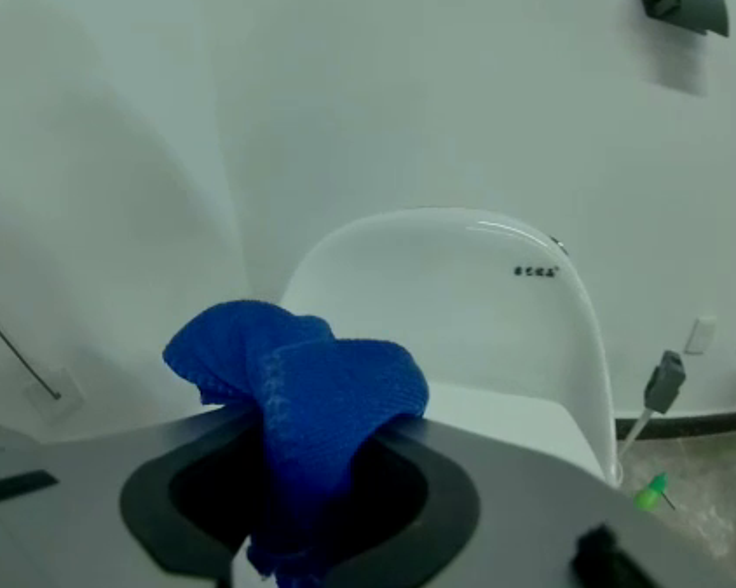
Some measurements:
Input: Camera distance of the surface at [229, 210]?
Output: I'd say 26.0 in.
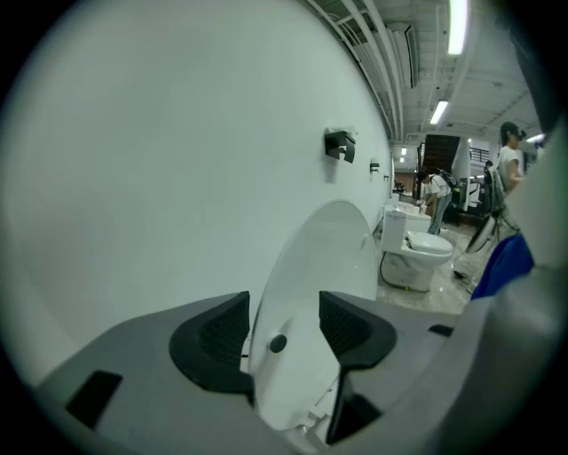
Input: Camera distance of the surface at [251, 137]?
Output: I'd say 13.0 in.
